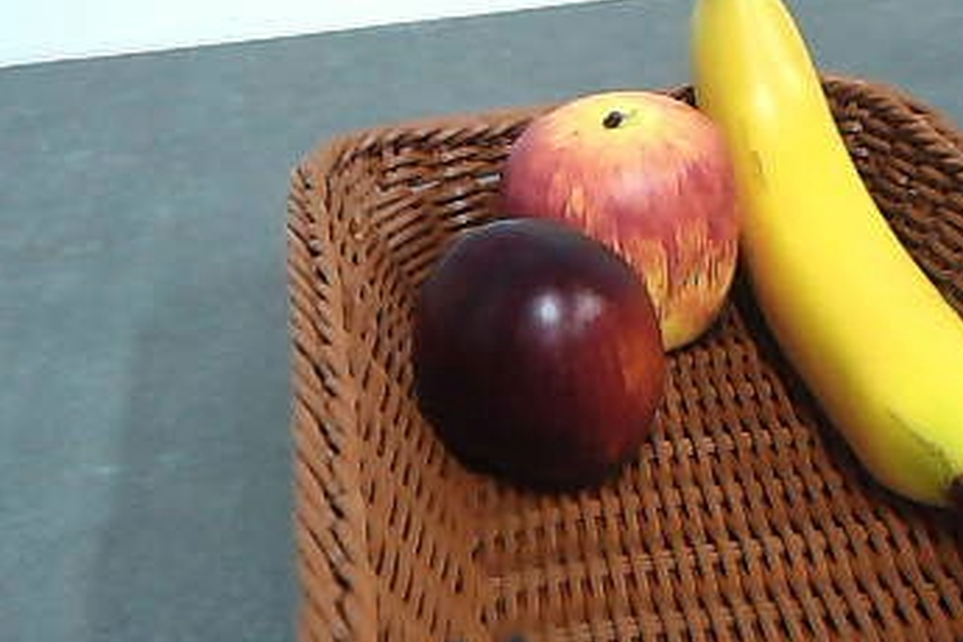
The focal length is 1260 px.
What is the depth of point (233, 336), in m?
0.423
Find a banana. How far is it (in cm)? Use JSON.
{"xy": [908, 386], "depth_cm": 29.3}
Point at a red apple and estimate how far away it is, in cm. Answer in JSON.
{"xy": [629, 166], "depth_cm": 34.1}
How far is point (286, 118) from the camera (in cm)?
59.0
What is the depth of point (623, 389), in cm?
30.6
